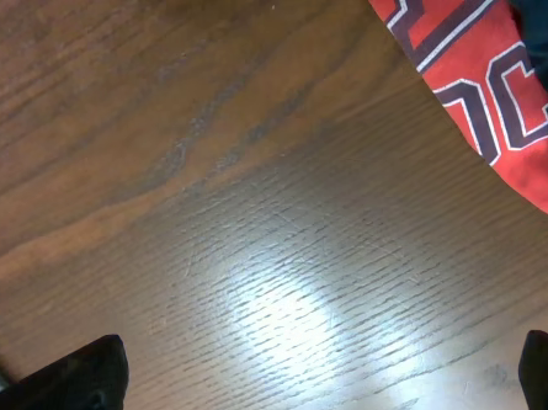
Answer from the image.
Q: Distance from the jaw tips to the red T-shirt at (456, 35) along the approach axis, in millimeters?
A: 125 mm
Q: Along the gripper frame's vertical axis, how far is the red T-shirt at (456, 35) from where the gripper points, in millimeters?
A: 73 mm up
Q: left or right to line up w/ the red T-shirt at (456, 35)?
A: Right
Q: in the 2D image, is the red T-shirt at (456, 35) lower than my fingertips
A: No
